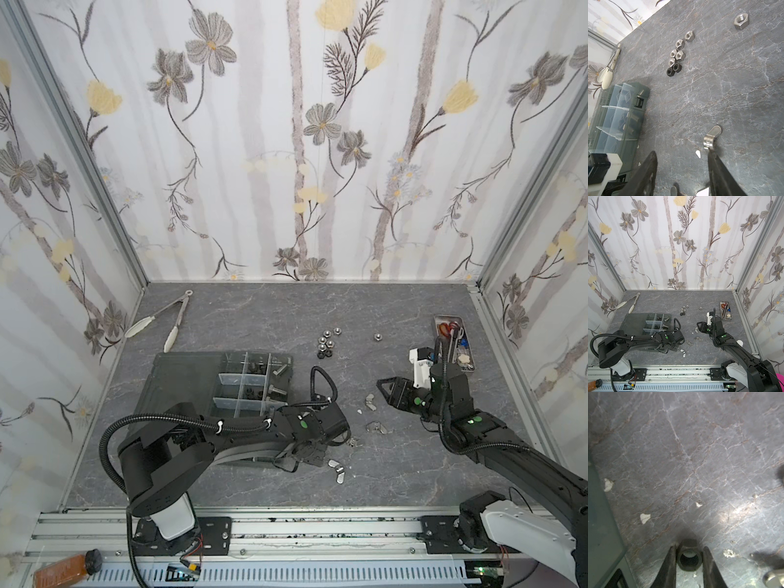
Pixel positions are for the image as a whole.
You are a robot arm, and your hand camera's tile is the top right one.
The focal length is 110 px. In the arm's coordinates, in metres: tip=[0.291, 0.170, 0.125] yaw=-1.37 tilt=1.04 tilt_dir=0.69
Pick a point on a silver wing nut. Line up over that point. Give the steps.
Silver wing nut: pixel (711, 137)
Going straight down, the gripper lands at: (725, 150)
Offset right in the picture ≈ -0.015 m
Offset up in the picture ≈ 0.019 m
Picture right, in the arm's axes = (cos(yaw), sin(yaw)) = (cos(-1.37), sin(-1.37)) = (0.199, -0.980)
Picture up, in the arm's axes = (-sin(yaw), cos(yaw)) = (0.980, 0.199)
Move = offset right × picture right + offset up × picture up = -0.015 × (0.199, -0.980) + 0.019 × (0.980, 0.199) = (0.016, 0.018) m
New position = tip + move = (0.291, 0.170) + (0.016, 0.018) = (0.307, 0.188) m
Length of the move = √(0.016² + 0.018²) = 0.024 m
Lined up before moving (within 0.02 m)? 0.024 ≥ 0.02, so no
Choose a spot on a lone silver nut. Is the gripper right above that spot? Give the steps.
Lone silver nut: pixel (741, 20)
Going straight down, the gripper lands at: (725, 150)
Offset right in the picture ≈ 0.069 m
Offset up in the picture ≈ 0.218 m
Picture right, in the arm's axes = (cos(yaw), sin(yaw)) = (cos(-1.37), sin(-1.37)) = (0.199, -0.980)
Picture up, in the arm's axes = (-sin(yaw), cos(yaw)) = (0.980, 0.199)
Move = offset right × picture right + offset up × picture up = 0.069 × (0.199, -0.980) + 0.218 × (0.980, 0.199) = (0.227, -0.024) m
New position = tip + move = (0.291, 0.170) + (0.227, -0.024) = (0.518, 0.146) m
Length of the move = √(0.227² + (-0.024)²) = 0.228 m
Lined up (within 0.02 m)? 0.228 ≥ 0.02, so no
